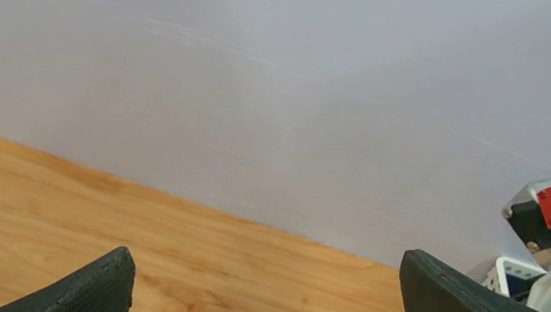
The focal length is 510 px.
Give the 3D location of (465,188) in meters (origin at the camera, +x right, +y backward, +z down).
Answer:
(0.226, -0.598, 0.039)

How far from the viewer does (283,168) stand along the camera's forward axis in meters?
0.617

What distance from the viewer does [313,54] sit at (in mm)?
520

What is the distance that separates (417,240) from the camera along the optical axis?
0.661 metres

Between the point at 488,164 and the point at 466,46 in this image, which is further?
the point at 488,164

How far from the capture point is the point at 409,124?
556 millimetres

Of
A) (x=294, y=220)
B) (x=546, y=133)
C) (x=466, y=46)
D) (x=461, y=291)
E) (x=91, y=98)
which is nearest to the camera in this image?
(x=461, y=291)

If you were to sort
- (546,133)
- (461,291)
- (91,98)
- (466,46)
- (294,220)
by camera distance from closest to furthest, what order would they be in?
(461,291)
(466,46)
(546,133)
(91,98)
(294,220)

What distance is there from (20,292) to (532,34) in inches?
22.28

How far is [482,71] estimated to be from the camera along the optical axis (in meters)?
0.508

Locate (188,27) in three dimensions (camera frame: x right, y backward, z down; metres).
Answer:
(-0.088, -0.520, -0.129)

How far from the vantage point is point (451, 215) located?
0.628 m

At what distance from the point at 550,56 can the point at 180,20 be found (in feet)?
1.188

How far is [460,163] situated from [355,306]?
0.720ft

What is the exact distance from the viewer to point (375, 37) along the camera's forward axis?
0.501 metres

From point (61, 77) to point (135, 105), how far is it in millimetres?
89

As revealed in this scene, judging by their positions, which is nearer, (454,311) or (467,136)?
(454,311)

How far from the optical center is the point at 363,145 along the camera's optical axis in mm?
580

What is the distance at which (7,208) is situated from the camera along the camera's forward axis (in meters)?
0.575

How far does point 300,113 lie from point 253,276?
0.682 ft

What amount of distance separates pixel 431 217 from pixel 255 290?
239 millimetres

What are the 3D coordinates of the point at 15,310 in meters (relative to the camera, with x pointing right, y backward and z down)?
(-0.049, -0.093, 0.029)

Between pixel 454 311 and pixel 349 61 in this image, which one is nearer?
pixel 454 311
